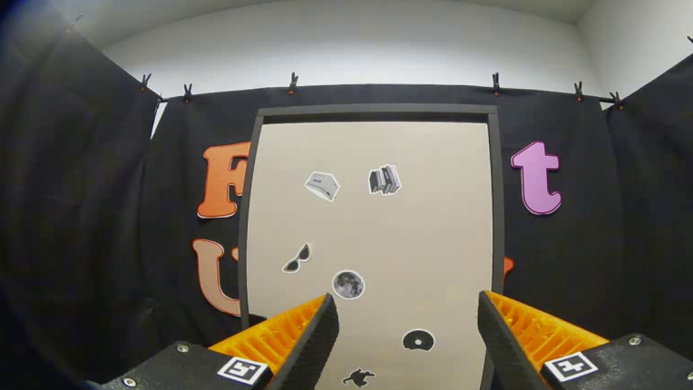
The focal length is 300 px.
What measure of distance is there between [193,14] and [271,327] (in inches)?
109.55

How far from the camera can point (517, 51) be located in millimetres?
1416

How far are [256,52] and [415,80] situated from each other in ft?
3.53

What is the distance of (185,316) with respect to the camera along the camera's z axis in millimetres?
990

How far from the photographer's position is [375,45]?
158.1 centimetres

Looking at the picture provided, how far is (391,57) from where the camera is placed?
1553mm

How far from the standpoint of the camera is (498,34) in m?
1.46

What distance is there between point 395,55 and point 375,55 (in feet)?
0.37

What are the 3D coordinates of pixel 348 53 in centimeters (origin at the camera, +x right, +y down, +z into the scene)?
(-2.4, -95.8, 159.9)

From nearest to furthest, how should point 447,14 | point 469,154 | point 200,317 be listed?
1. point 469,154
2. point 200,317
3. point 447,14

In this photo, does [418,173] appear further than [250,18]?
No

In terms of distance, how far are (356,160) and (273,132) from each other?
140 mm

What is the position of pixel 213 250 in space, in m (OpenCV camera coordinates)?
(-0.505, 0.240, 1.022)

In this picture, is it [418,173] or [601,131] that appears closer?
[418,173]

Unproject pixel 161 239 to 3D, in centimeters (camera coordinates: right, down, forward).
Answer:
(-80.0, 22.7, 107.1)

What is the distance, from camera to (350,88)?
3.869 ft

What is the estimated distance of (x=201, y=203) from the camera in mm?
1092

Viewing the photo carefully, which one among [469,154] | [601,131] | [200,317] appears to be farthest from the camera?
[200,317]

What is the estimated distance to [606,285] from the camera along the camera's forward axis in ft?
1.95

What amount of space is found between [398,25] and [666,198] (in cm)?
178.5

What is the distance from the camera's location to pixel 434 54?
1.52 meters

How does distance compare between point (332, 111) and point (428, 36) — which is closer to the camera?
point (332, 111)

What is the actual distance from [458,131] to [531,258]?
69.3cm
